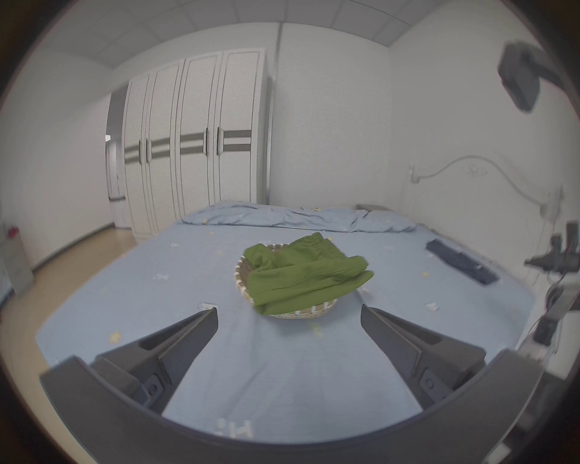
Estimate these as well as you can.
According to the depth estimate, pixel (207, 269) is 0.47 m from the camera.
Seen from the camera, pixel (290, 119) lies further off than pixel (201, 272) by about 1.12 m.
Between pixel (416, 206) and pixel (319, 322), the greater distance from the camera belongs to pixel (416, 206).
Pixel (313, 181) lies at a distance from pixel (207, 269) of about 1.65 m.
